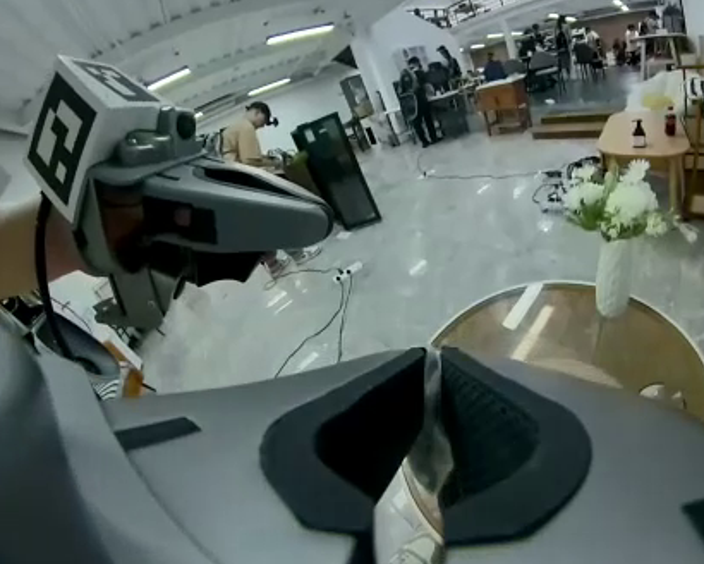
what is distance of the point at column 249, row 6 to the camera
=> 81.9 in or so.
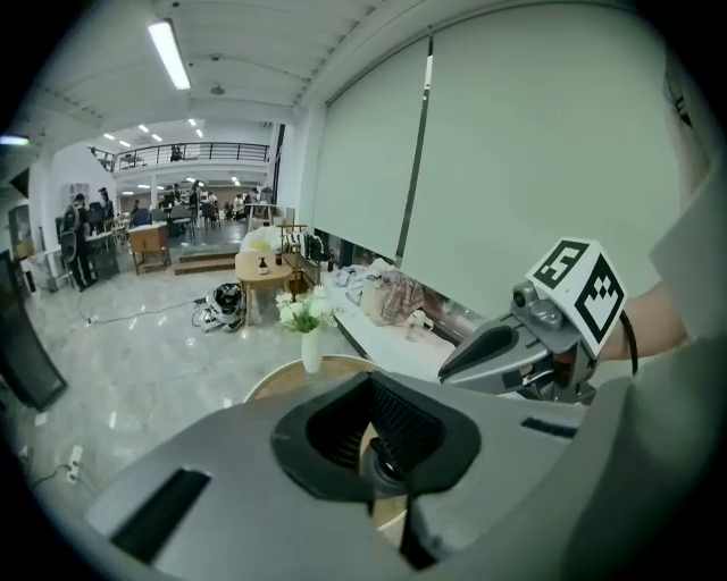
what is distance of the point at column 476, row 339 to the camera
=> 6.6 in or so.
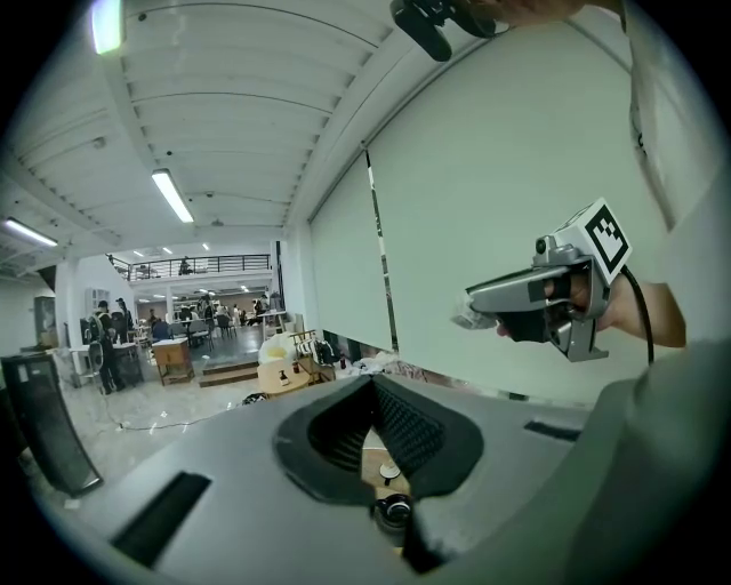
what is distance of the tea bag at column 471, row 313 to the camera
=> 6.9 in or so.
